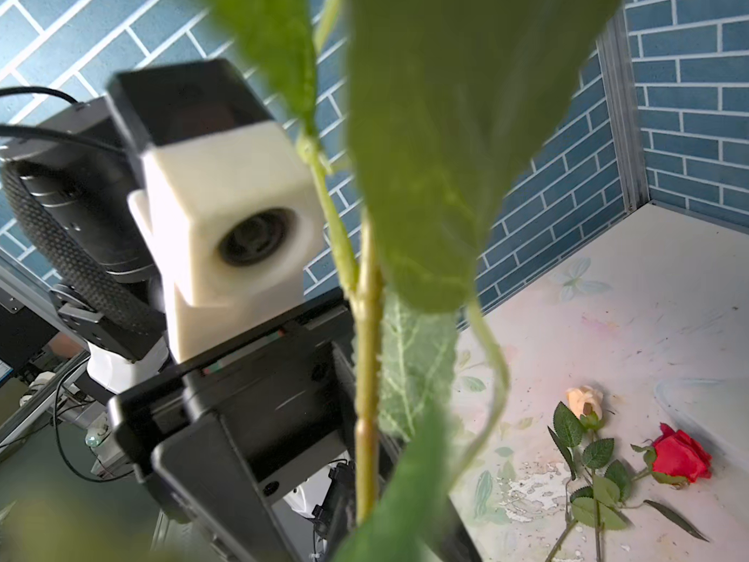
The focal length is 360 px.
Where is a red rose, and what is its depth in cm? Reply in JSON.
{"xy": [685, 459], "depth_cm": 41.3}
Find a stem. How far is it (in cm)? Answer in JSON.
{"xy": [573, 522], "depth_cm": 46.3}
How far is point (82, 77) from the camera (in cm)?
49.9
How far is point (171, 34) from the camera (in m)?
0.500
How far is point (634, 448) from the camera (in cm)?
45.2
